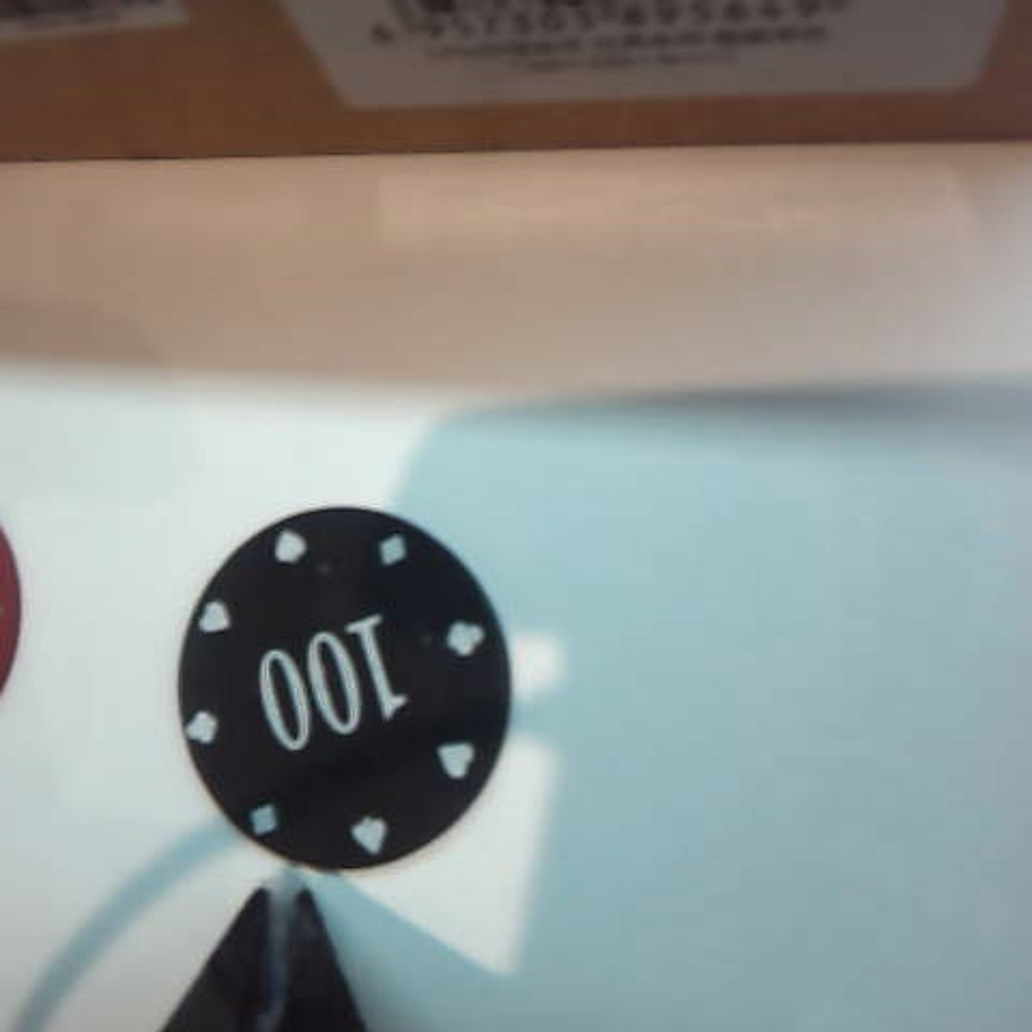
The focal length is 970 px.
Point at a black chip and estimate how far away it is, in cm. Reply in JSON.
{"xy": [345, 661], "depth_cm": 11.0}
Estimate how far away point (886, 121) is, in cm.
9.5
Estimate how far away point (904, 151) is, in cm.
9.8
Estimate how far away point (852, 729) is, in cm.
9.2
